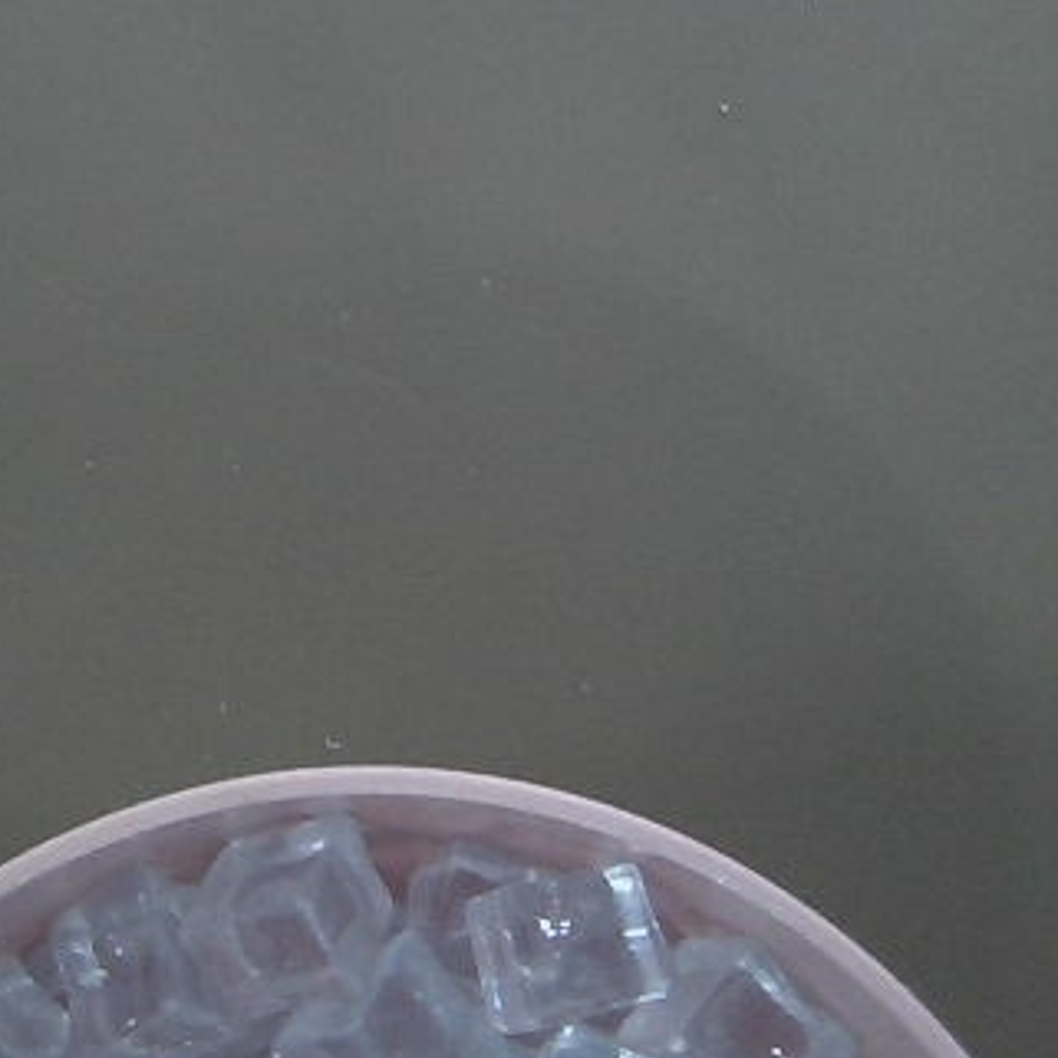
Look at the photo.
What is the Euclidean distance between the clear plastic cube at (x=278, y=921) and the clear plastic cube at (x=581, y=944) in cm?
4.3
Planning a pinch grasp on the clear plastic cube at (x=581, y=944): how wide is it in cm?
2.6
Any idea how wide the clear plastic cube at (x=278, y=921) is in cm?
2.9
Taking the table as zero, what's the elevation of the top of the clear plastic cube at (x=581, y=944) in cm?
8.3
